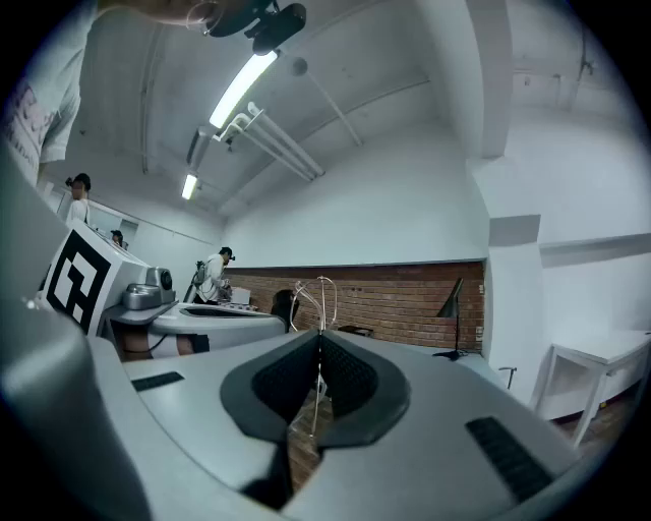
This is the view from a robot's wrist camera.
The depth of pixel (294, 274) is 82 in.
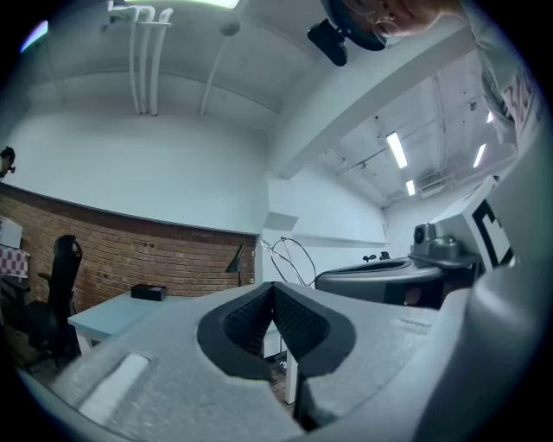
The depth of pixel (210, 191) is 50 in.
